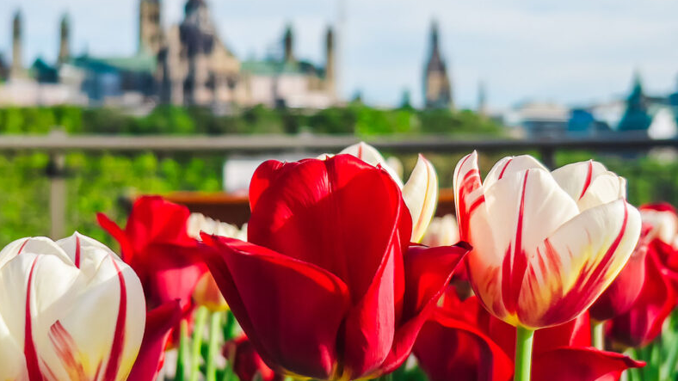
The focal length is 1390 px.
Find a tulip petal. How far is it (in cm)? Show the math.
Location: (333, 218)
Opposite edges: (257, 204), (410, 230)
Size in the image = √((410 − 257)² + (230 − 204)²) = 155 px
Real size ≈ 5.0 cm
Distance from the camera = focal length × real size / size in the image = 1390 × 5.0 / 155 = 44.8 cm
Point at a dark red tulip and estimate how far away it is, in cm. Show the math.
Location: (328, 271)
Opposite edges: (254, 175), (403, 360)
Size in the image = √((403 − 254)² + (360 − 175)²) = 238 px
Real size ≈ 7.6 cm
Distance from the camera = focal length × real size / size in the image = 1390 × 7.6 / 238 = 44.4 cm
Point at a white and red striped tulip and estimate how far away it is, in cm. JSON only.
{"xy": [57, 324], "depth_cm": 42.4}
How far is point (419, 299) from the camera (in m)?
0.45
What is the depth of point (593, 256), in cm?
47.2
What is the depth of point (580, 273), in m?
0.47
